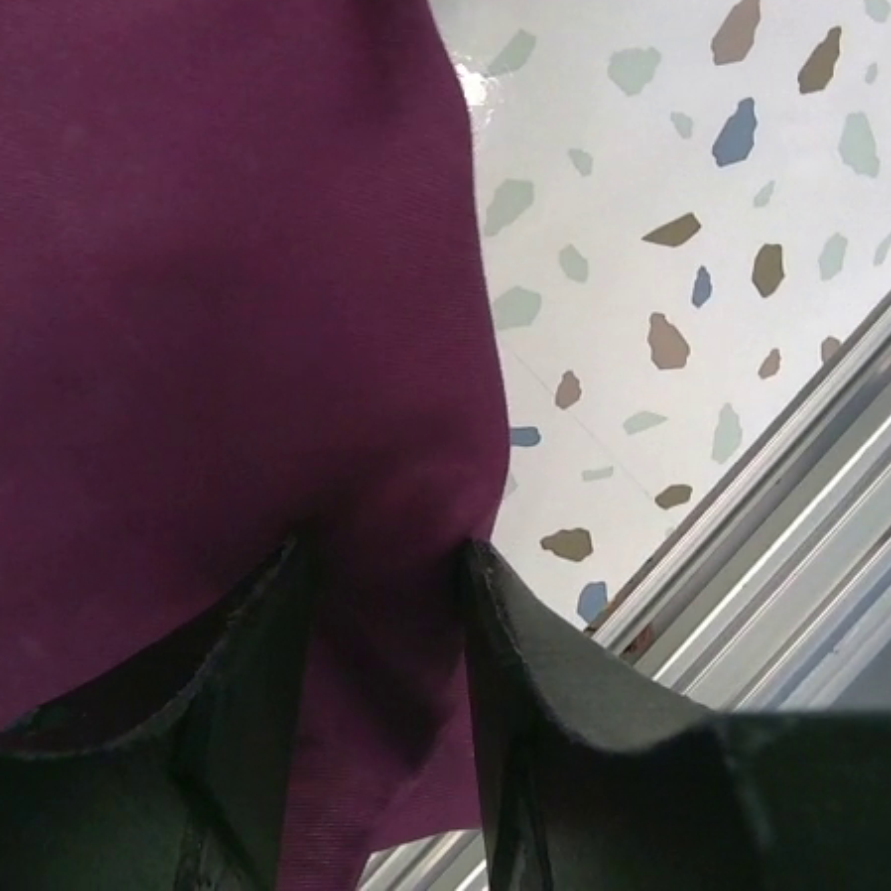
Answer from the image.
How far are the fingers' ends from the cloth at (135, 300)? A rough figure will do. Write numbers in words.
Sixty-seven millimetres

